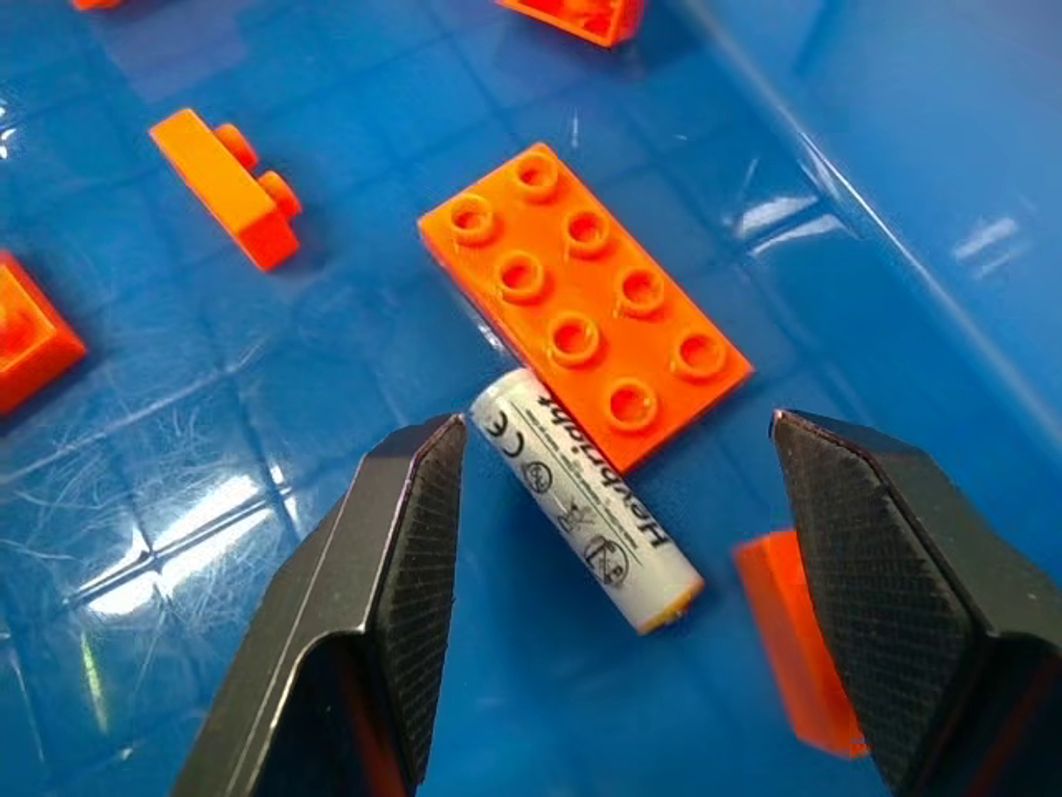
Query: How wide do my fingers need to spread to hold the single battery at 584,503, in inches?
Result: 0.5 in
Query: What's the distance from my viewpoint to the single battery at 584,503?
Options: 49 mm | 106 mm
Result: 106 mm
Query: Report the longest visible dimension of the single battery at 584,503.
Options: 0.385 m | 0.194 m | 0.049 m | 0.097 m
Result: 0.049 m
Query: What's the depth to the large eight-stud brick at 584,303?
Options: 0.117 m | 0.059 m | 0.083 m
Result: 0.117 m
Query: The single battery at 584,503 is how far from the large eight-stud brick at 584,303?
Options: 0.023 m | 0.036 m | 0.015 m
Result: 0.036 m
